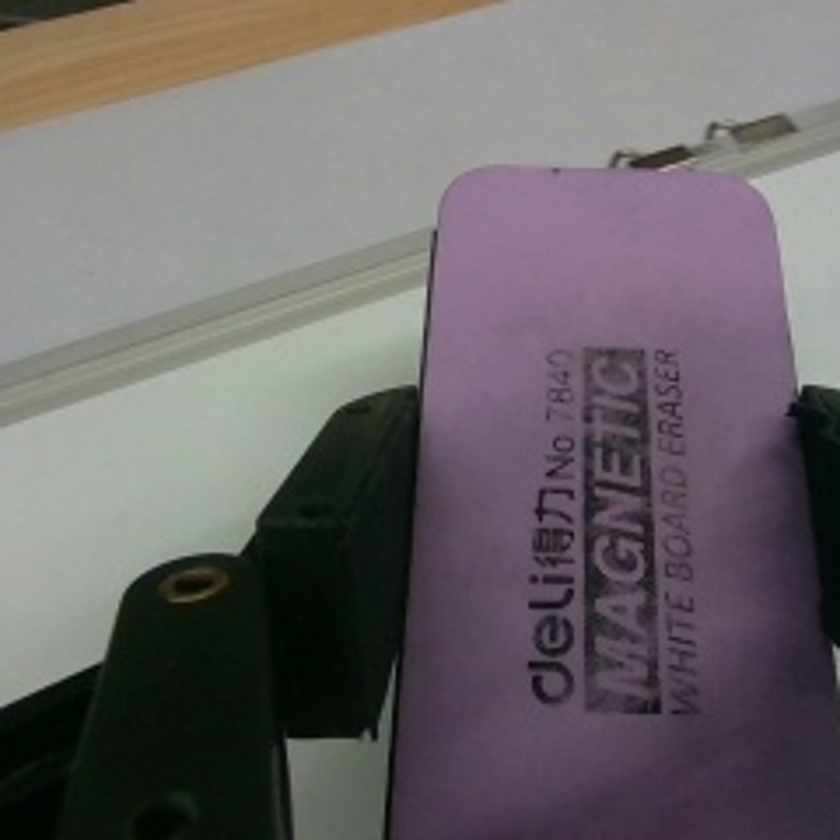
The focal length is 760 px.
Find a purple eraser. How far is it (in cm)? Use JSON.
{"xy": [621, 698], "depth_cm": 7.7}
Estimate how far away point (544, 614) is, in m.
0.08
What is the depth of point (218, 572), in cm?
6.6
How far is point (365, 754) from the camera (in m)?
0.14
